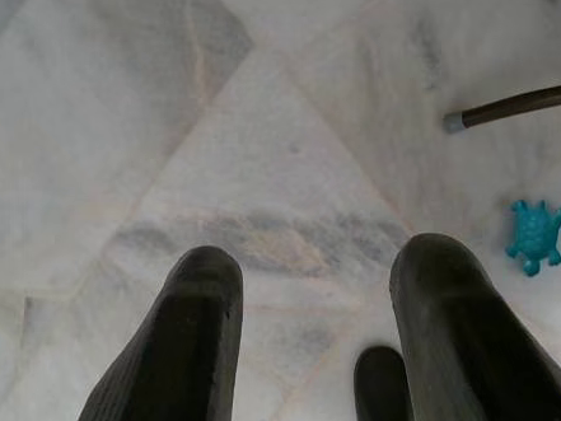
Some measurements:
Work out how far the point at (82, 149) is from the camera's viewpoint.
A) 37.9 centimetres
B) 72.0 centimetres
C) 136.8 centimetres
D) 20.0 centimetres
B
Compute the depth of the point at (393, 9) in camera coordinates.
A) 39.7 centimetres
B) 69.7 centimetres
B
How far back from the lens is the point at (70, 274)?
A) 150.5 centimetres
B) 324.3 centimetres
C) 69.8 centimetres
C
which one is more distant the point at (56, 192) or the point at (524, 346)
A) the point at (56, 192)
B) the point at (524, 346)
A
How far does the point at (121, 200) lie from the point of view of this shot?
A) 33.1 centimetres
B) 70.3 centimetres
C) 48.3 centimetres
B
